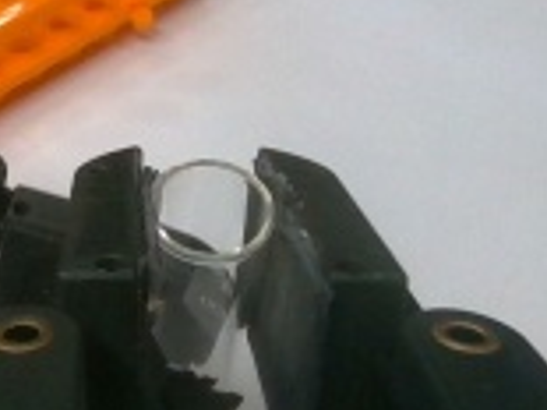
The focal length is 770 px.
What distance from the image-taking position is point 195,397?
90mm

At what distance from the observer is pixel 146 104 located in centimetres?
34.2

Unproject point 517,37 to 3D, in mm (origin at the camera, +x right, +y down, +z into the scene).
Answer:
(106, -75, 366)

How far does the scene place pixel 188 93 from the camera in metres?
0.347

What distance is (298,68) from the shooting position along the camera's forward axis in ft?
1.168

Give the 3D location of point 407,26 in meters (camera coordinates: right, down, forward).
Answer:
(0.061, -0.084, 0.375)

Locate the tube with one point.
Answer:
(188, 284)

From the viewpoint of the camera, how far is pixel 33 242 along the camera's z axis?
0.113m

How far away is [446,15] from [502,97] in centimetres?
6.2

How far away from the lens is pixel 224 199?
87 millimetres

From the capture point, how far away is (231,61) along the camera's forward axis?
0.362 m

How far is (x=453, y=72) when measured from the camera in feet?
1.150
